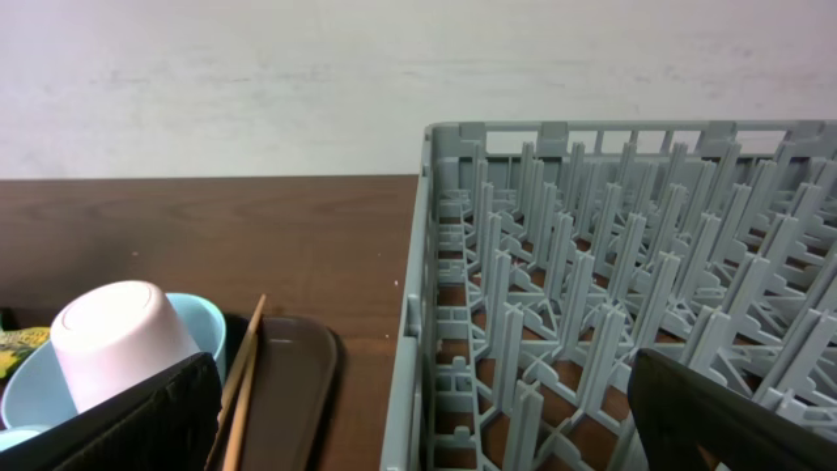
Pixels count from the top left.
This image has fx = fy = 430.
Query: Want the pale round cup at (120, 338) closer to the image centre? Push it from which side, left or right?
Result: left
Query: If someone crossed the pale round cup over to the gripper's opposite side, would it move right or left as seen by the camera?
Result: right
